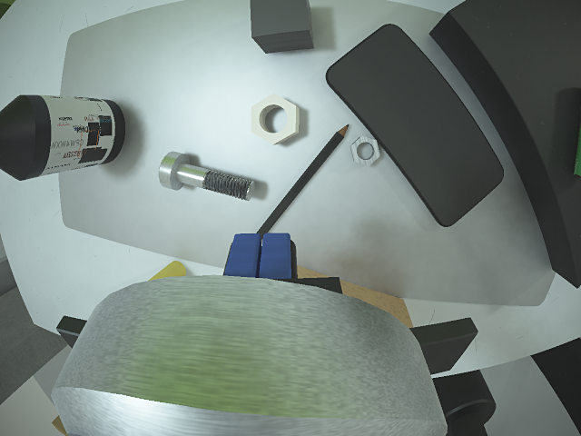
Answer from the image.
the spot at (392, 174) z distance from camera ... 19.7 cm.
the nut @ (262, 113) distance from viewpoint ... 18.9 cm.
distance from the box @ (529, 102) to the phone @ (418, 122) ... 8.6 cm.
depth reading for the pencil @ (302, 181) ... 20.3 cm.
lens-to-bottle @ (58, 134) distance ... 14.6 cm.
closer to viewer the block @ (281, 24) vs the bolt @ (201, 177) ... The block.
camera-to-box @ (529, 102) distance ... 12.3 cm.
